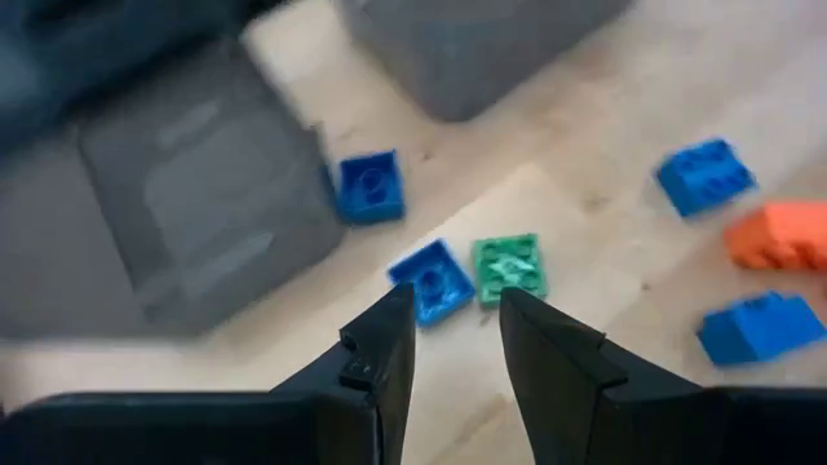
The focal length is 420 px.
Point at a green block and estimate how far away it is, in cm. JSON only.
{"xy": [507, 256], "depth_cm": 21.0}
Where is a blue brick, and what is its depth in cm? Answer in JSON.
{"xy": [429, 269], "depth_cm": 20.9}
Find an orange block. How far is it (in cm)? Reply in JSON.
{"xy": [777, 240], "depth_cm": 19.1}
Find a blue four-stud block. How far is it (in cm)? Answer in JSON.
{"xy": [768, 324], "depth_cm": 17.9}
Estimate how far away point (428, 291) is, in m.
0.208
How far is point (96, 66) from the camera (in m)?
0.261
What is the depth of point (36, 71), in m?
0.245
